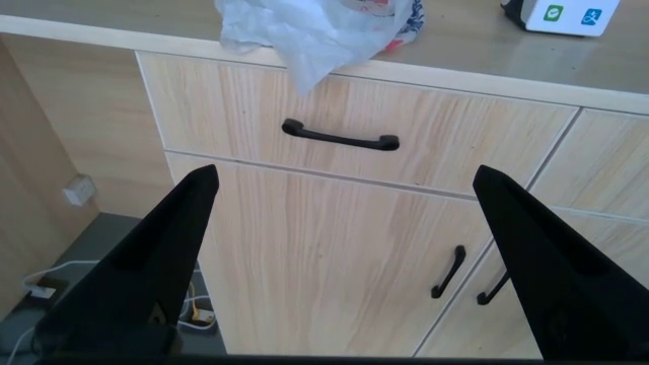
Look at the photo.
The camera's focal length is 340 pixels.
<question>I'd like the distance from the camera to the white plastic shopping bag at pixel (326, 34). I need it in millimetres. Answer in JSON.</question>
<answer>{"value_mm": 273}</answer>
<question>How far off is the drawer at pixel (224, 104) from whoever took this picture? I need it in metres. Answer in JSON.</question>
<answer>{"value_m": 0.364}</answer>
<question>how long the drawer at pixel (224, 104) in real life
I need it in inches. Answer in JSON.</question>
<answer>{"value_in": 17.0}</answer>
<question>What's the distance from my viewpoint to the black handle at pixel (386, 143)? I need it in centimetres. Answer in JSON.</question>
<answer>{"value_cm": 35.3}</answer>
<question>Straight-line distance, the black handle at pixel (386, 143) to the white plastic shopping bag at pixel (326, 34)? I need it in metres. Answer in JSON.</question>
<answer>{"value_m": 0.129}</answer>
